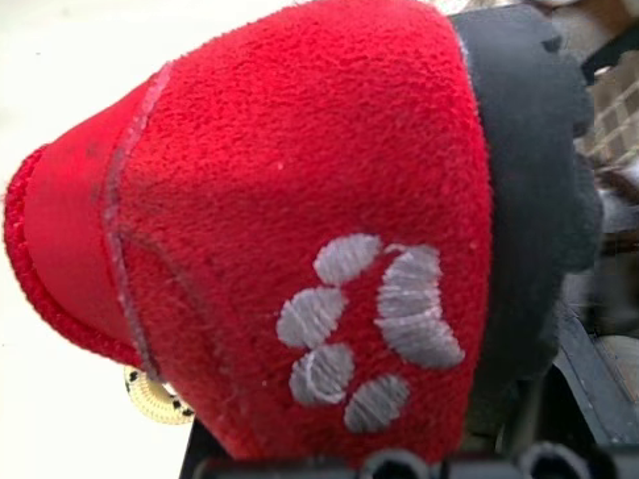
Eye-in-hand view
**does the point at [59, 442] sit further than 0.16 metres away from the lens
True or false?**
true

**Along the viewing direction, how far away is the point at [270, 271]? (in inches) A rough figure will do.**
approx. 2 inches

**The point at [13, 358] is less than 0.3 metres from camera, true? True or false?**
true

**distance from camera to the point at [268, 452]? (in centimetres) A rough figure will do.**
approx. 6 centimetres

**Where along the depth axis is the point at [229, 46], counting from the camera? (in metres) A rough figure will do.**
approx. 0.06 metres

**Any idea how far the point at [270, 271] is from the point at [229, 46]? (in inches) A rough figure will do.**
approx. 1 inch

